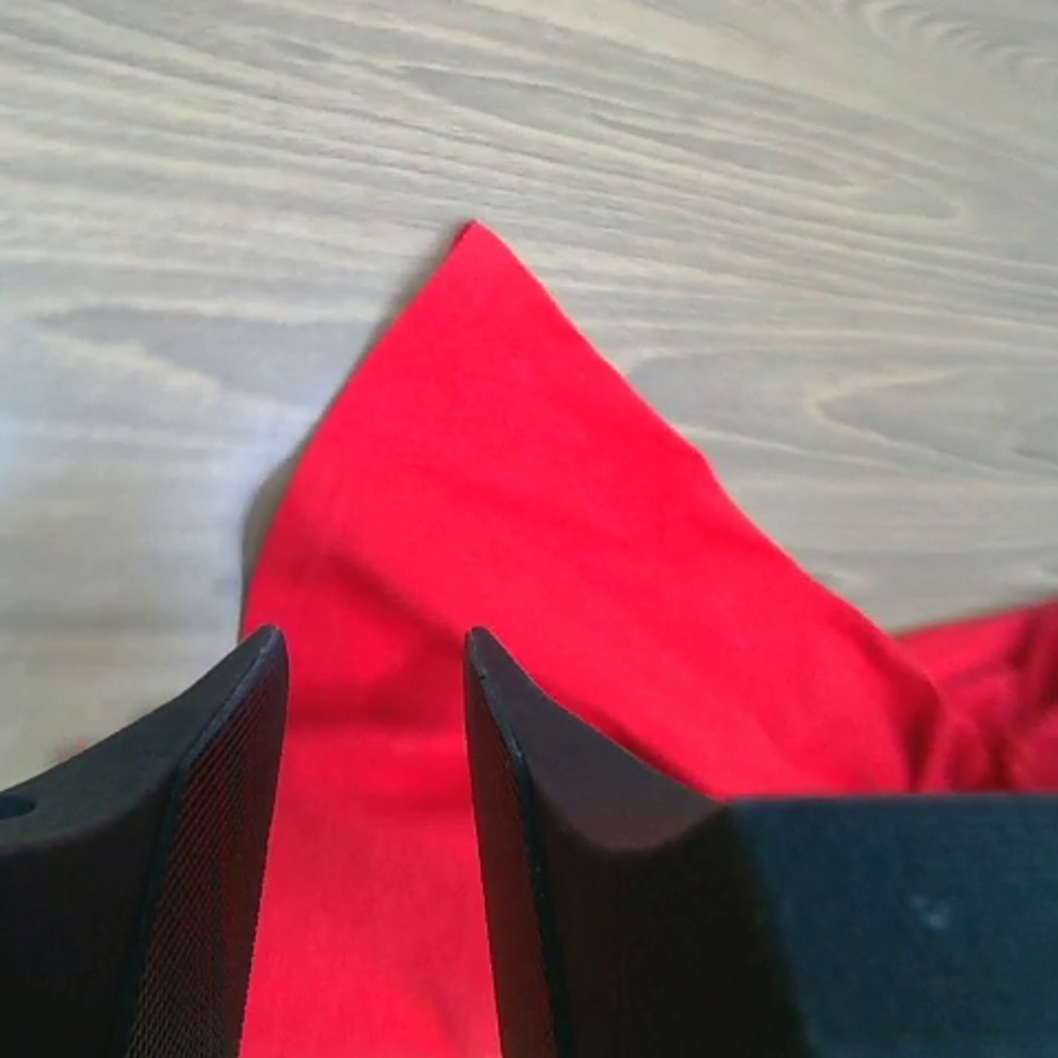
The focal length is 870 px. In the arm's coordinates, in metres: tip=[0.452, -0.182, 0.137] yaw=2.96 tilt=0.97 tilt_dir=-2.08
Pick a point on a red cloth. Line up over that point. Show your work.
Red cloth: at (486, 479)
Going straight down, the gripper lands at: (218, 611)
Offset right in the picture ≈ 0.087 m
Offset up in the picture ≈ 0.041 m
Picture right, in the arm's axes = (cos(yaw), sin(yaw)) = (cos(2.96), sin(2.96)) = (-0.984, 0.181)
Picture up, in the arm's axes = (-sin(yaw), cos(yaw)) = (-0.181, -0.984)
Move = offset right · picture right + offset up · picture up = 0.087 · (-0.984, 0.181) + 0.041 · (-0.181, -0.984) = (-0.093, -0.025) m
Target = tip + move = (0.452, -0.182) + (-0.093, -0.025) = (0.359, -0.207) m
Distance to move = √((-0.093)² + (-0.025)²) = 0.096 m
Lined up before the move (within 0.02 m)? 0.096 ≥ 0.02, so no
